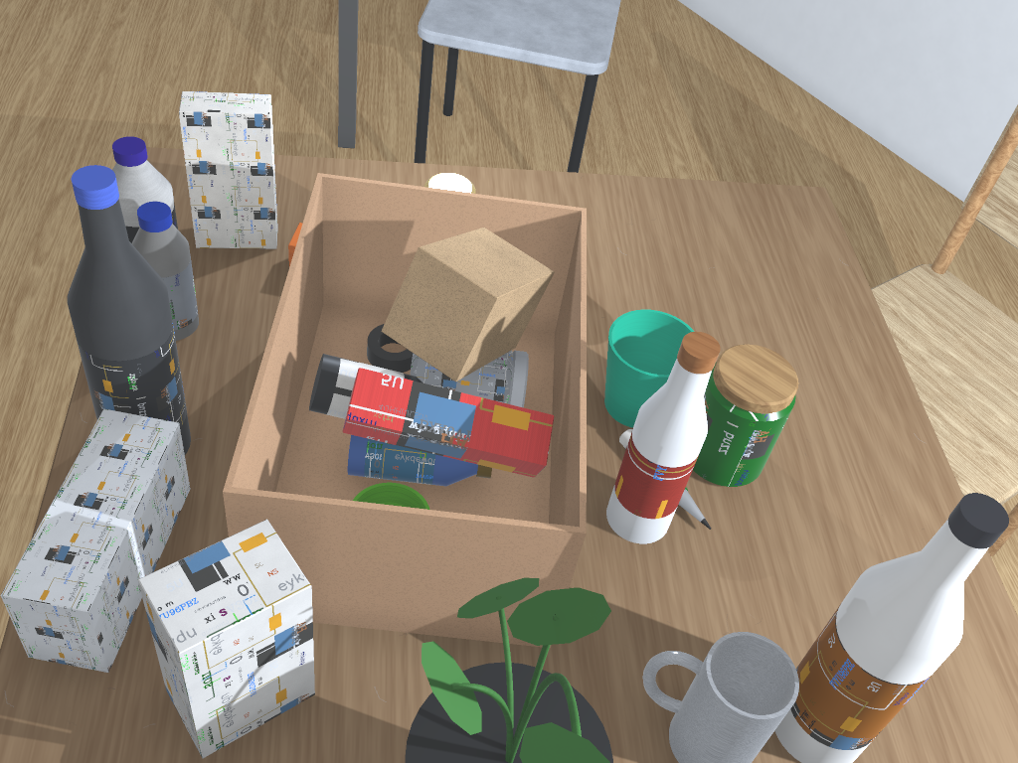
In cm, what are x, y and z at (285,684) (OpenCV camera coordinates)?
(-16.6, 22.6, 77.5)

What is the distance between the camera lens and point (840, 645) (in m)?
0.737

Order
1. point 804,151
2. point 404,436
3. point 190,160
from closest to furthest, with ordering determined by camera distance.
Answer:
1. point 404,436
2. point 190,160
3. point 804,151

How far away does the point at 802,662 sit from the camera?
80.8 centimetres

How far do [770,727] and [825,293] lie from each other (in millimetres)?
631

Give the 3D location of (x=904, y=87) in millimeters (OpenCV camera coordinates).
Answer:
(1130, -840, 2974)

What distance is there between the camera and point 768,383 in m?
0.940

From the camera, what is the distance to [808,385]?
3.684 ft

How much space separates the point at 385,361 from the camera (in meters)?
1.044

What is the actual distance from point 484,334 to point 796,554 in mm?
363

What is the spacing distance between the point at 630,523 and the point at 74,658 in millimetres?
473

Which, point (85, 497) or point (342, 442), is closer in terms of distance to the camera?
point (85, 497)

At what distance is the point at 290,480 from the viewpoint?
0.952 m

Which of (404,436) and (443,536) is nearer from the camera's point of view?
(443,536)

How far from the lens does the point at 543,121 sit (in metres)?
2.964

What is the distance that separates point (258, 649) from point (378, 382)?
0.241m

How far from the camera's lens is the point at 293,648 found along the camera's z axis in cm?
74.5

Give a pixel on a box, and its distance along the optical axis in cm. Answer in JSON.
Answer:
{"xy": [466, 301], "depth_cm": 86.6}
